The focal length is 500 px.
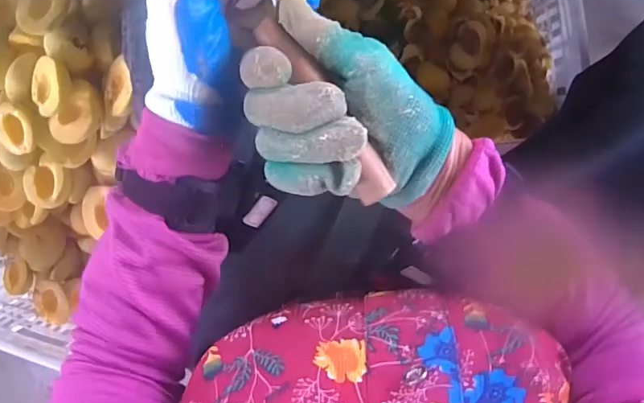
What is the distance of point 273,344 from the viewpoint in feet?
0.92

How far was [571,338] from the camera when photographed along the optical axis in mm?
285

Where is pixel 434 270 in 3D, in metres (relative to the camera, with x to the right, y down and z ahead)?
(0.082, 0.051, 0.349)

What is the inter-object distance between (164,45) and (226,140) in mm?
71

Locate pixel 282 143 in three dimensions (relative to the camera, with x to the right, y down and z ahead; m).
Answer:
(-0.020, -0.029, 0.247)

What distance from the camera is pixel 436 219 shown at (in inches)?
11.36

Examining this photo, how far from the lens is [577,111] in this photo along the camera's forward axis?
15.28 inches

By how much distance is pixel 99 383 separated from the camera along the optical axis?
0.898ft

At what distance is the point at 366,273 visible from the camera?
376 millimetres

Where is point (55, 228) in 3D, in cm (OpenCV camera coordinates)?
(-36.7, 4.7, 61.7)

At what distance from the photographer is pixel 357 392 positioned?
0.808 ft

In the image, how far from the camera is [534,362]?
236 millimetres

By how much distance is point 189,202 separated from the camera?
0.28 meters
